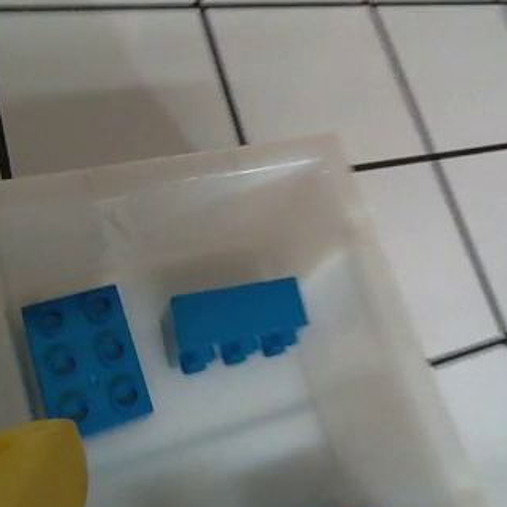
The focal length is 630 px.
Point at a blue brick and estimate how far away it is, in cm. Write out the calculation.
Pixel: (83, 357)
Edges: (68, 296), (104, 429)
Size in the image = sqrt((104 - 68)**2 + (429 - 296)**2) = 138 px
True size ~ 4.6 cm
Depth = focal length * true size / size in the image = 630 * 4.6 / 138 = 21.0 cm
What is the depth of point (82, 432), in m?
0.20
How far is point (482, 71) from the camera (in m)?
0.37
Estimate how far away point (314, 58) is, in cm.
33.0
